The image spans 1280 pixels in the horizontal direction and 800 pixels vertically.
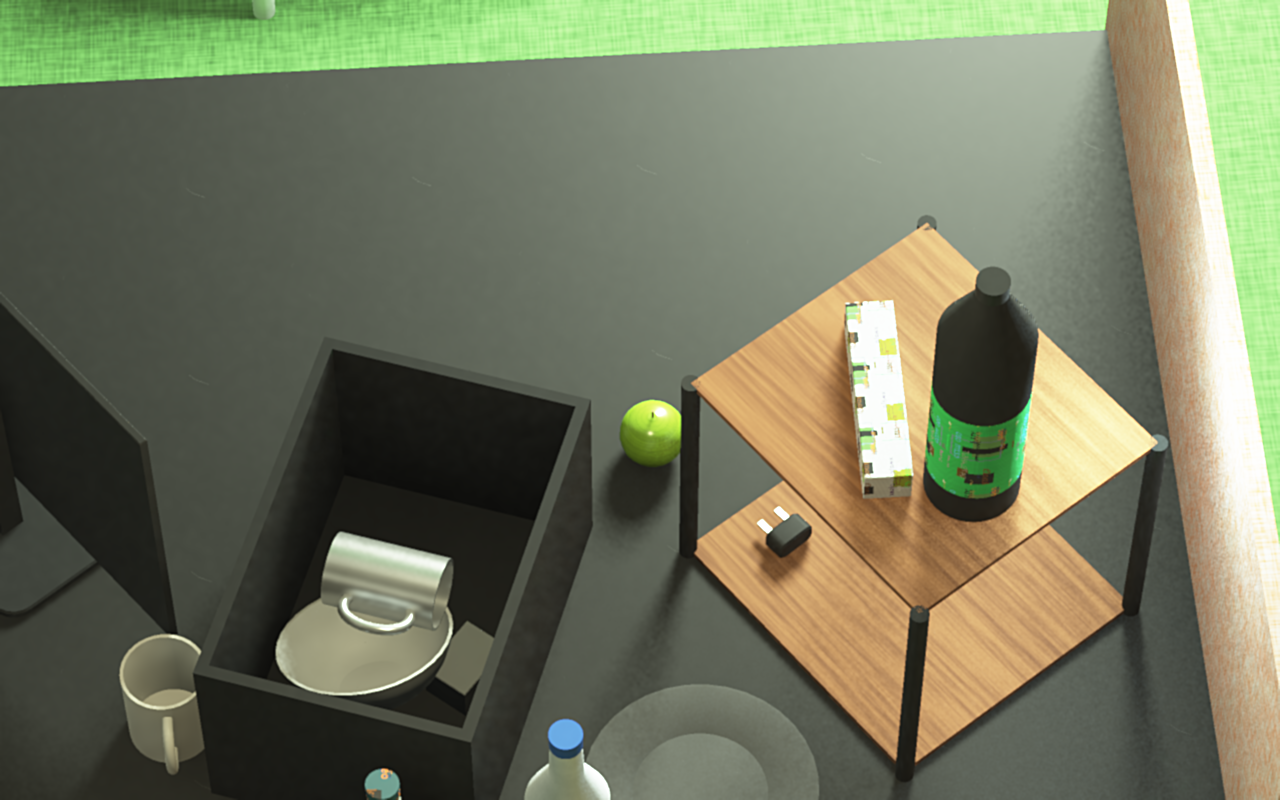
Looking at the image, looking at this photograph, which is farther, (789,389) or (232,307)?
(232,307)

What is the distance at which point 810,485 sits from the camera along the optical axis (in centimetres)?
418.0

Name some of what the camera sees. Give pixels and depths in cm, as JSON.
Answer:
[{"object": "box", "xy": [462, 668], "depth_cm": 435.7}]

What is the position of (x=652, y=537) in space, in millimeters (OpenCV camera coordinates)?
(12, 133, 4489)

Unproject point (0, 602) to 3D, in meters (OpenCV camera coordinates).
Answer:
(-0.611, 0.193, 4.436)

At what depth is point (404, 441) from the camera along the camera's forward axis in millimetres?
4444

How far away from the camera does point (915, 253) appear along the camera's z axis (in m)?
4.323

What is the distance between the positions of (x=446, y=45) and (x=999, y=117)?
1.284 metres

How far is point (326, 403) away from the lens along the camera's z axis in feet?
14.354

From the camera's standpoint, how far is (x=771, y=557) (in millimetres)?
4468

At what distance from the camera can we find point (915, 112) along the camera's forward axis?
15.673 feet

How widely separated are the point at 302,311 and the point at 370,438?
23.4 cm

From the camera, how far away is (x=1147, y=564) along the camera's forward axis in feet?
14.672

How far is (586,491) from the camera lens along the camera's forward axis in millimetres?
4411

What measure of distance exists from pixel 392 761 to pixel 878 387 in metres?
0.553

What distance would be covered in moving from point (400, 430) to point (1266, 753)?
2.942 ft

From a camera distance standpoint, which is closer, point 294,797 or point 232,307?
point 294,797
